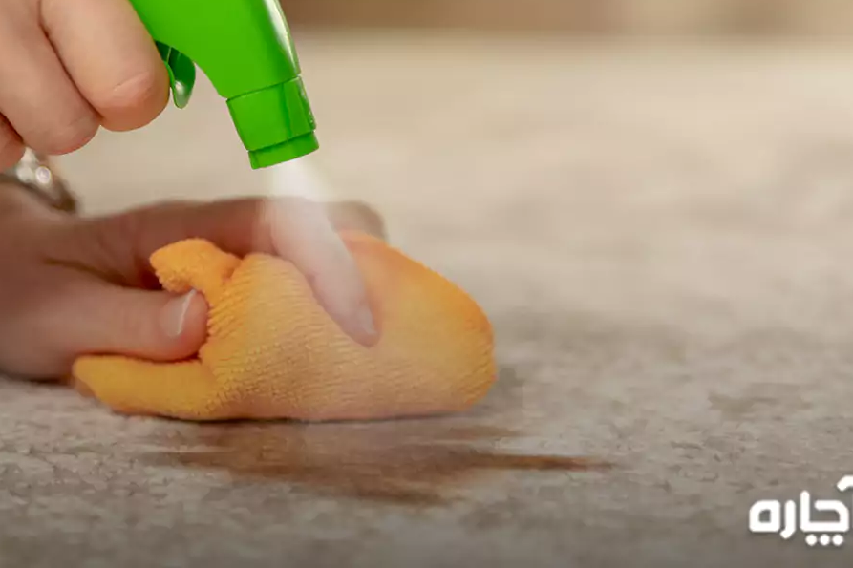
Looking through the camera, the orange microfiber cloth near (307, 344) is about 61.9 centimetres away.
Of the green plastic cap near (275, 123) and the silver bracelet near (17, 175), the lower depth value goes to the green plastic cap.
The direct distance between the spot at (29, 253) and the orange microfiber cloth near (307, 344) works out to 11.7 centimetres.
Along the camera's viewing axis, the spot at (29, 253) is 68.8 centimetres out.
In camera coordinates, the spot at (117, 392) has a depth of 63.4 centimetres.
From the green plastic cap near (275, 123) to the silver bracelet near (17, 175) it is 18.2 centimetres.
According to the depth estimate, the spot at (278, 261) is 63.2 centimetres from the camera.
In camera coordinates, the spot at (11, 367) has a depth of 67.4 centimetres.
